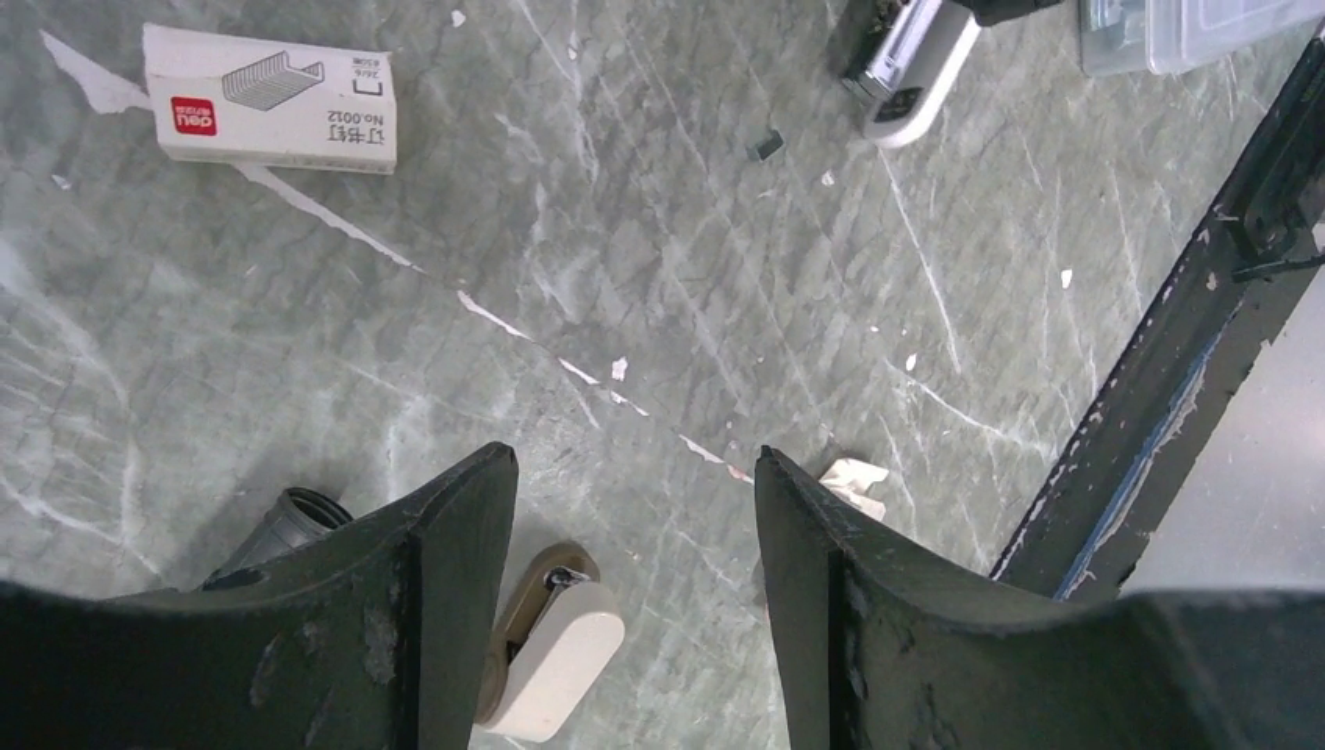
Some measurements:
<question>is the small white box located at (x=260, y=102) over 0.01 meters wide
Write 1 for yes and 0 for no.</question>
<answer>1</answer>
